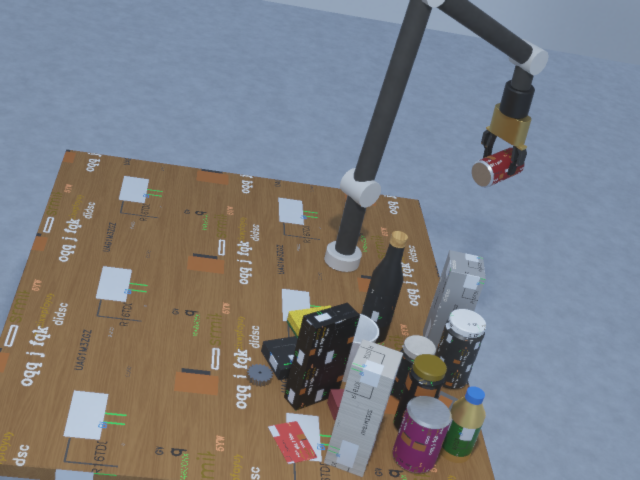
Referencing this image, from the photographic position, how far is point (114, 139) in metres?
4.083

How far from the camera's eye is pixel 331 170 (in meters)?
4.234

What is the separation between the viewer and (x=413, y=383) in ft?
5.157

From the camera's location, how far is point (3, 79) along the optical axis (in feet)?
14.247

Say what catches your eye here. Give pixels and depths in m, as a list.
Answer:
- can (493, 168): 2.170 m

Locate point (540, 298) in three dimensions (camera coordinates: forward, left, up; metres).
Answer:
(3.701, -0.860, -0.228)

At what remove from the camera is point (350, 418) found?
1.477m

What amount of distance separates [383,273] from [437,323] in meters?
0.147

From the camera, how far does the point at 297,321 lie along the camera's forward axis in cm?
179.1

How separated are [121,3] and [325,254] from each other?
3.816 metres

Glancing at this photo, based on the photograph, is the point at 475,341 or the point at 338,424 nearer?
the point at 338,424

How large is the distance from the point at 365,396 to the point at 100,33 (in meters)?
3.973

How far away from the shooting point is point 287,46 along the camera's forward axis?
534.7 centimetres

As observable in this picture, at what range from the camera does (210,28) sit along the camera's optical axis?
534.5cm

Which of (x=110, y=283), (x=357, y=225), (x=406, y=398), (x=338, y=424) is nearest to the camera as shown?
(x=338, y=424)

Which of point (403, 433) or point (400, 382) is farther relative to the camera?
point (400, 382)

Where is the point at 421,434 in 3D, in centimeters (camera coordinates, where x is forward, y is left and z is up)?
(151.2, -16.2, -31.0)

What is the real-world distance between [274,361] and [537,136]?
11.812 ft
